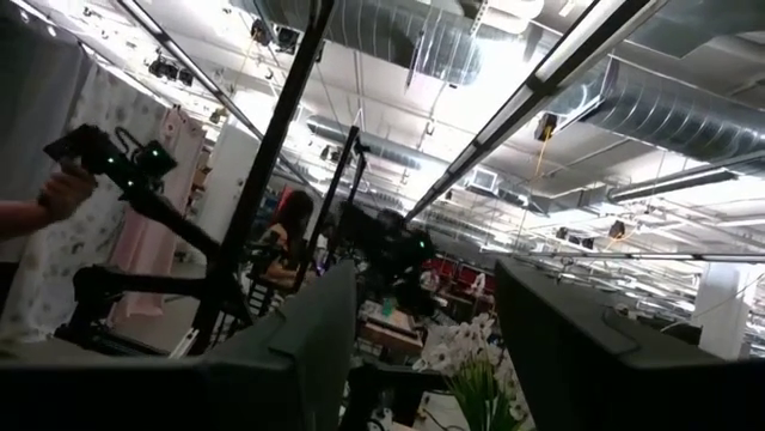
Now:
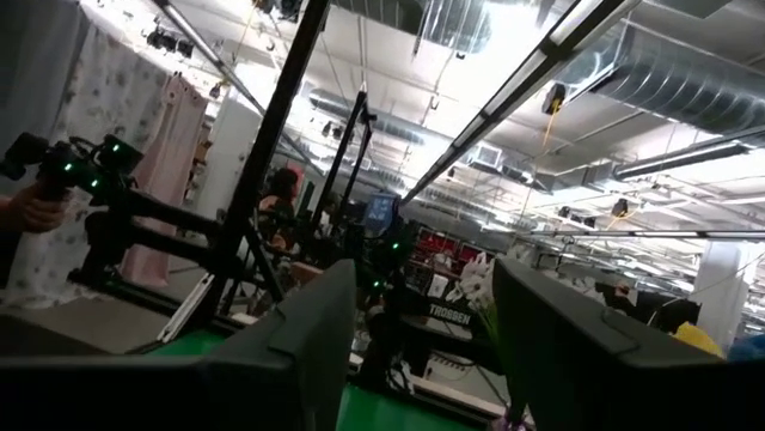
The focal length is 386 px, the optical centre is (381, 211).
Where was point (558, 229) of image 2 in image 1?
[557, 250]
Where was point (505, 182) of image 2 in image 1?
[501, 204]
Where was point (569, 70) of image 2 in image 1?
[558, 101]
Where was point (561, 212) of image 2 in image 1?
[559, 233]
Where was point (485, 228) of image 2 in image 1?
[484, 248]
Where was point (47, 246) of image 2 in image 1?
[42, 278]
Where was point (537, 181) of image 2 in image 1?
[533, 203]
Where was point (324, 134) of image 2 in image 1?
[322, 158]
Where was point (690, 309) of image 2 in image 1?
[691, 332]
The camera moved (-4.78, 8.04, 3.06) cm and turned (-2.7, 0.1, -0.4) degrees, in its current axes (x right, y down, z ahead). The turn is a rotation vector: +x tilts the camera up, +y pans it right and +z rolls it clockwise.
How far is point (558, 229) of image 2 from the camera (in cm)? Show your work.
In image 1: (557, 250)
Lens distortion: small
With the camera's turn undone = (557, 250) rotated by (2.7, -0.1, 0.4) degrees = (555, 233)
Disparity in y = 233 - 229 = 4 px, too small to triangulate
Depth ≈ 556.5 cm
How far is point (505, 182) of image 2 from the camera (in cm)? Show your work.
In image 1: (501, 204)
Lens distortion: small
With the camera's turn undone = (501, 204) rotated by (2.7, -0.1, 0.4) degrees = (501, 187)
Disparity in y = 187 - 182 = 5 px, too small to triangulate
Depth ≈ 566.1 cm
